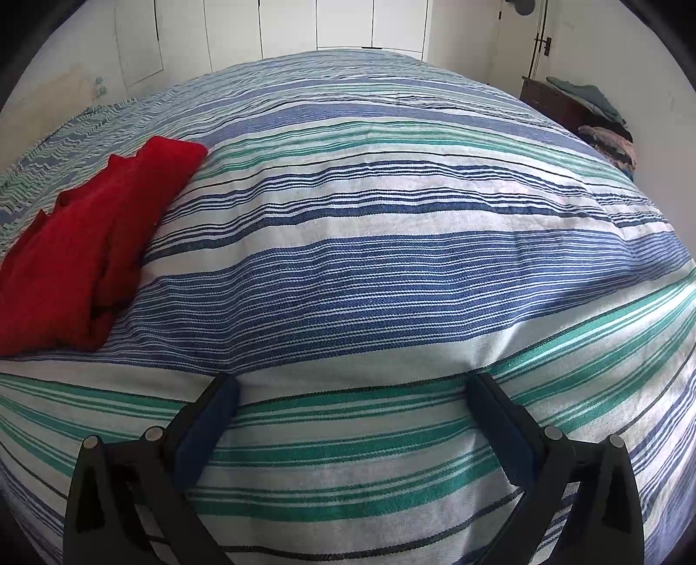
Of the surface at 467,391 and the surface at 353,144, the one sitting further away is the surface at 353,144.
From the camera's viewpoint, the farther of the striped bed @ 392,260 and the surface at 363,93 is the surface at 363,93.
Of the surface at 540,149 and the surface at 232,379, the one farther from the camera is the surface at 540,149.
Along the camera's viewing axis, the surface at 219,414 is 79 millimetres out.
The distance from the surface at 201,334 to the striped bed @ 392,260 is 87 millimetres.
The estimated depth of the surface at 201,334 from the camera is 98 millimetres.
